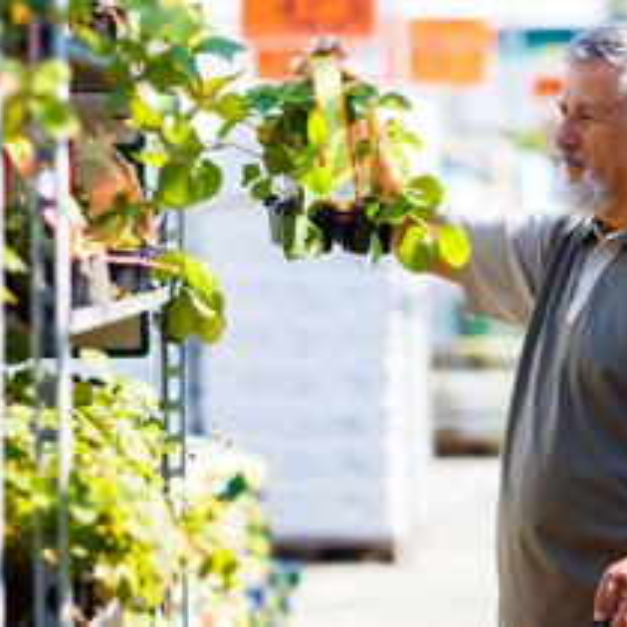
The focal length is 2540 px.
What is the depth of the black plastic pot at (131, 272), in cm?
311.1
